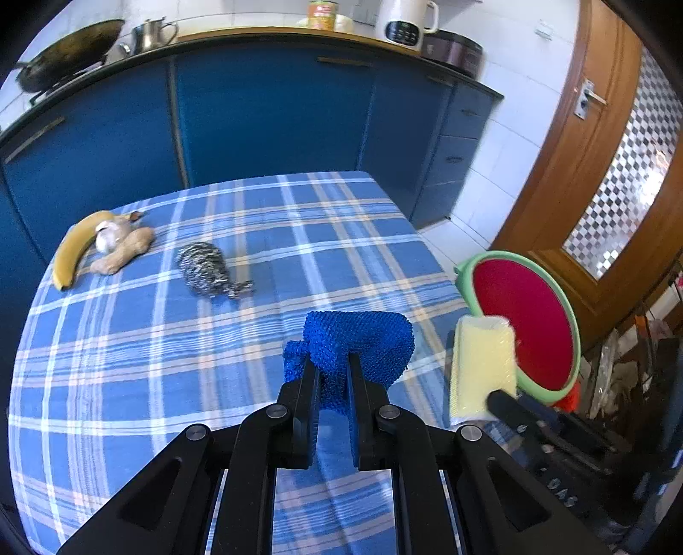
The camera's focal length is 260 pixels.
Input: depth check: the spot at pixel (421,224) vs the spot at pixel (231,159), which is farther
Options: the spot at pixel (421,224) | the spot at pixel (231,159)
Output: the spot at pixel (421,224)
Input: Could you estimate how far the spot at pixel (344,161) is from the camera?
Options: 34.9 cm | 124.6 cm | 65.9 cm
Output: 65.9 cm
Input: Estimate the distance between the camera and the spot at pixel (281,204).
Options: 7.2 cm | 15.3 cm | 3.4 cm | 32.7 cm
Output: 32.7 cm
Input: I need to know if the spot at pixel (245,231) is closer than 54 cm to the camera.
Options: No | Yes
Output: Yes
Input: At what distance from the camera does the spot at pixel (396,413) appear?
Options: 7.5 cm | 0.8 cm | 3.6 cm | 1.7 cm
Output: 7.5 cm
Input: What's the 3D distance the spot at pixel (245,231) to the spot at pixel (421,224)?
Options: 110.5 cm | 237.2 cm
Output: 110.5 cm
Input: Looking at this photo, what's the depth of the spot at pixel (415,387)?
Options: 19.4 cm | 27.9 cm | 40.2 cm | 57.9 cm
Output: 19.4 cm
